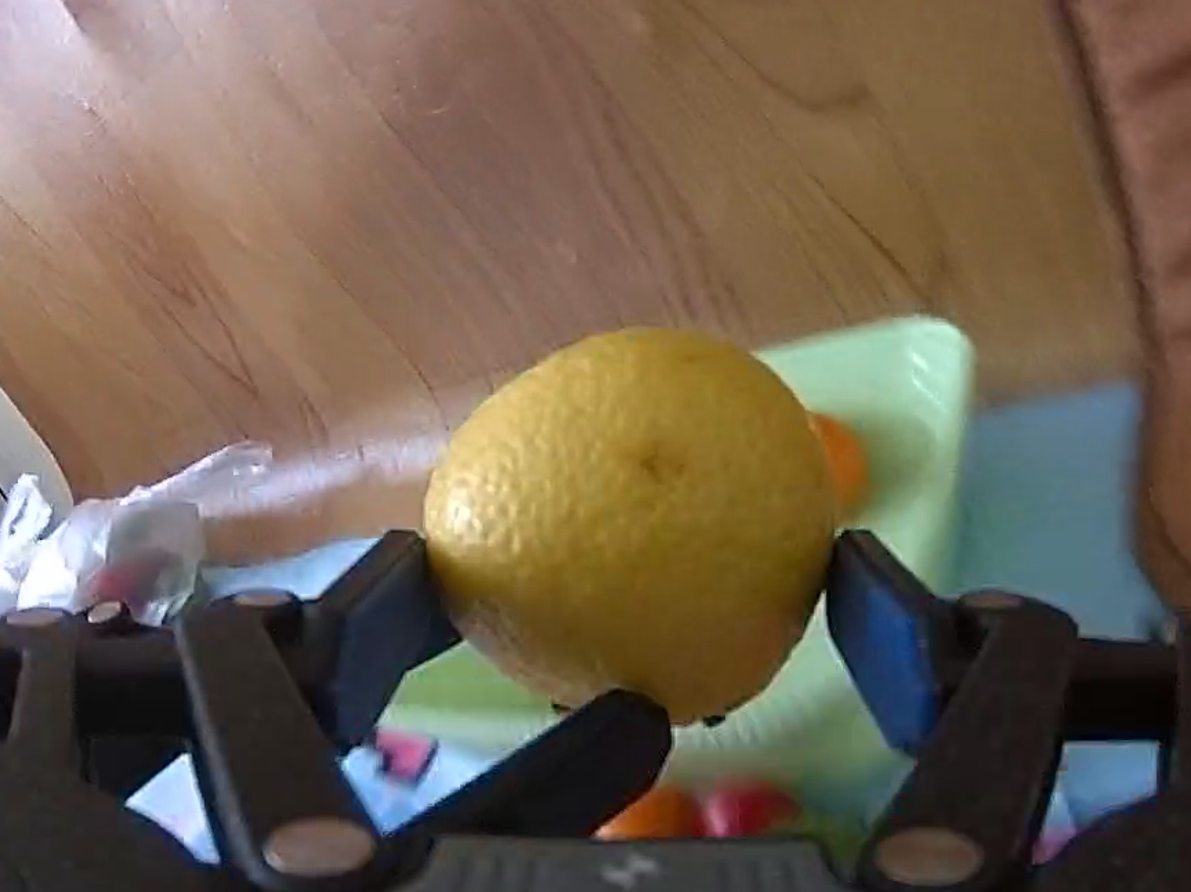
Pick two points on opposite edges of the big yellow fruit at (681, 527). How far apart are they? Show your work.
Physical span ≈ 5.0 cm
Edge pixels: (430, 486), (828, 551)
Span in pixels = √((828 − 430)² + (551 − 486)²) = 403 px
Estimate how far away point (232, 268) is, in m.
0.513
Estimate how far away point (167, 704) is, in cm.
8.0
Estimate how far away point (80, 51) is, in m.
0.465
